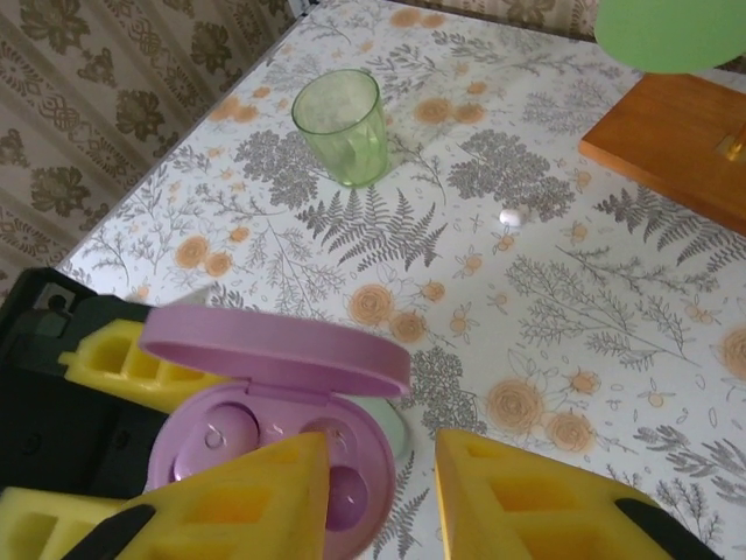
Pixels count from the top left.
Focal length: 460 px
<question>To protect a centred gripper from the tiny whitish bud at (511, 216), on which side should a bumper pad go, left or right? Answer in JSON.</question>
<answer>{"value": "right"}</answer>
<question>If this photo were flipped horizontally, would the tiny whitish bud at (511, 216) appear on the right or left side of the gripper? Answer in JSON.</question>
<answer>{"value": "left"}</answer>
